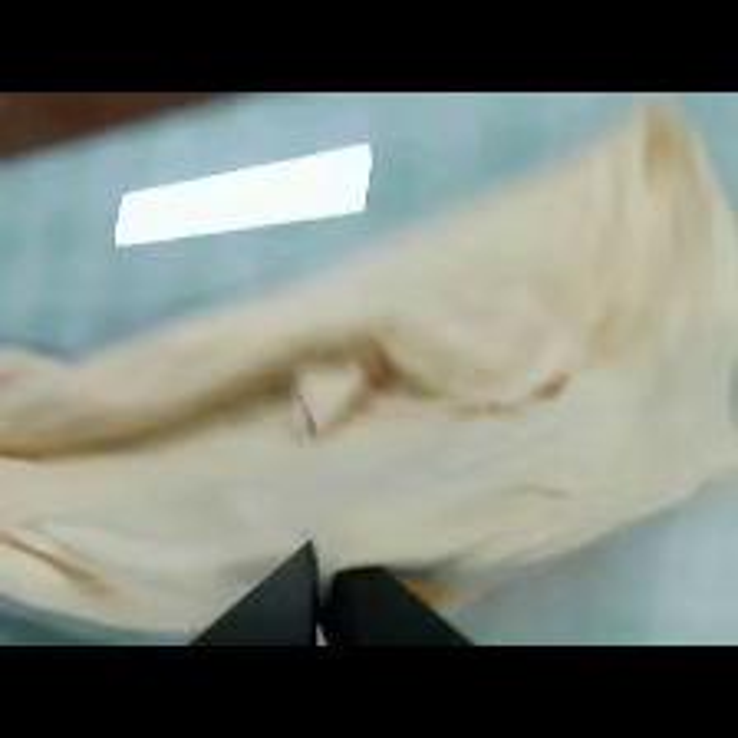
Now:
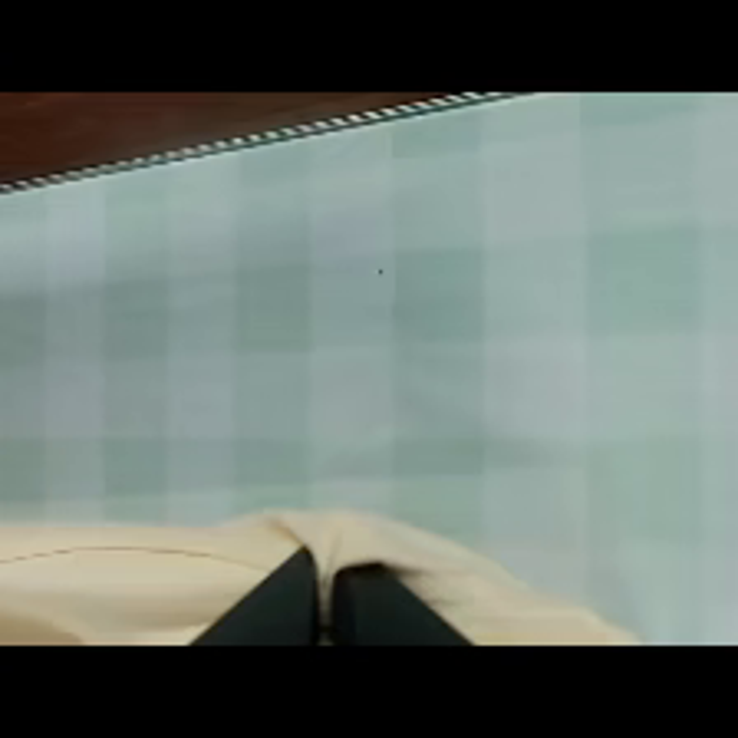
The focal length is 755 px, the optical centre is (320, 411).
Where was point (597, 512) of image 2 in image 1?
out of view
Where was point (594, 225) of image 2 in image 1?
out of view
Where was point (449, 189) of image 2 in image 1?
out of view
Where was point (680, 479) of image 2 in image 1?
out of view
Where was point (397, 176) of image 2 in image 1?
out of view
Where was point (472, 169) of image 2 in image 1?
out of view
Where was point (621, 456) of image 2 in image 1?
out of view
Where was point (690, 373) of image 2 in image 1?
out of view
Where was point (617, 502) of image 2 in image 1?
out of view
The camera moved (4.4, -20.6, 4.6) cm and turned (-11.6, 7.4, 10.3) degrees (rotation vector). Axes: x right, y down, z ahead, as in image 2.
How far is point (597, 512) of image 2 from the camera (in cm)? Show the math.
Same point in image 1: out of view, so can't triangulate
Depth ≈ 28.2 cm
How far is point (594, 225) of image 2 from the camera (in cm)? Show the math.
Same point in image 1: out of view, so can't triangulate
Depth ≈ 28.0 cm
